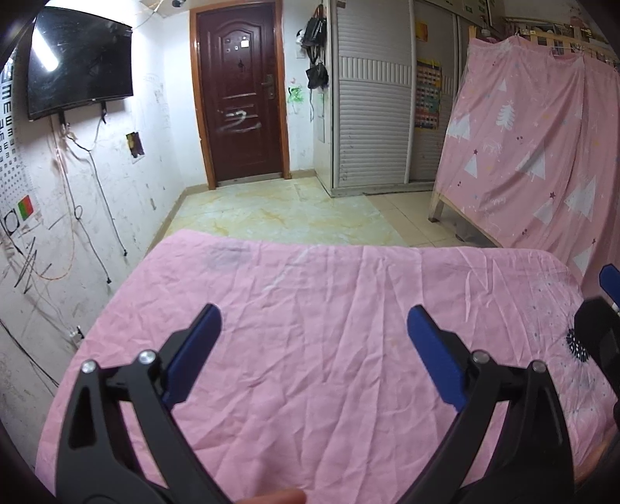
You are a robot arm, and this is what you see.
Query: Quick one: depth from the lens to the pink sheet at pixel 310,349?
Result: 0.16 meters
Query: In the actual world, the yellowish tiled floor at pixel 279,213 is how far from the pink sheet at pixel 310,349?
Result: 1.78 meters
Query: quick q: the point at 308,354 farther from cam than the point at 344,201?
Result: no
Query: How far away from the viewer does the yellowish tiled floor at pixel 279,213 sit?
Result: 1.89 meters
